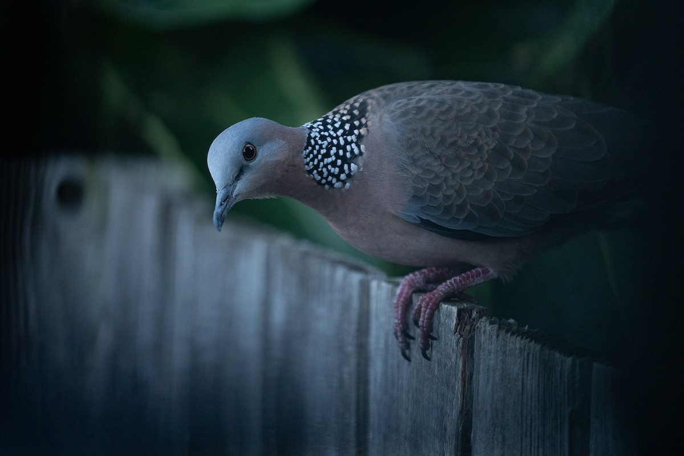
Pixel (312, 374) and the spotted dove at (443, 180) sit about 5 inches from each other.
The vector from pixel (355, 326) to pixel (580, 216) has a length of 5 inches.
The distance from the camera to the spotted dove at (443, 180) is 17 inches.
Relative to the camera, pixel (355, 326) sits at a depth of 17 inches.
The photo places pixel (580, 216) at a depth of 17 inches.
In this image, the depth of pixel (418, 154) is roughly 17 inches.
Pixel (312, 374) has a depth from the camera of 19 inches.
